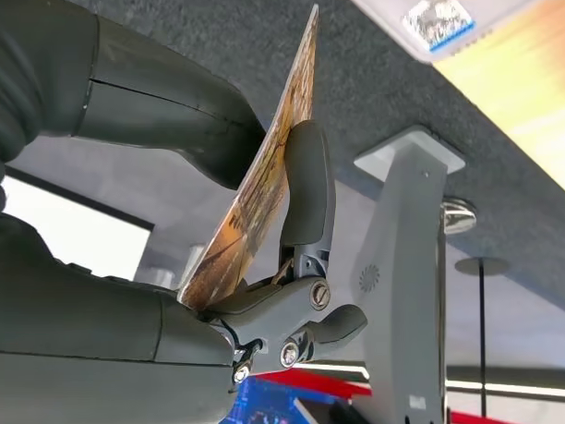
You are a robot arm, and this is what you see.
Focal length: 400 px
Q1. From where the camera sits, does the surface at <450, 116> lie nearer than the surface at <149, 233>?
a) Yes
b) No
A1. a) Yes

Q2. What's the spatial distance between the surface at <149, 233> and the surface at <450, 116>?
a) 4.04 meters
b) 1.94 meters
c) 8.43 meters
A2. b) 1.94 meters

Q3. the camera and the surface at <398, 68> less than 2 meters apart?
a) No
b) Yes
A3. b) Yes

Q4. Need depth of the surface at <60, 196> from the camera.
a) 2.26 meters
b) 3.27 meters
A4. a) 2.26 meters

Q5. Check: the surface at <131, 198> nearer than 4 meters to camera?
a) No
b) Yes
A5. b) Yes

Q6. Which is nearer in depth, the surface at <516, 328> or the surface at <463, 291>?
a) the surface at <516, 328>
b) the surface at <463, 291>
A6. b) the surface at <463, 291>

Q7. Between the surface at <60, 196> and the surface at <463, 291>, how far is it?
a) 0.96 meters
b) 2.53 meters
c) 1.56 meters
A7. b) 2.53 meters

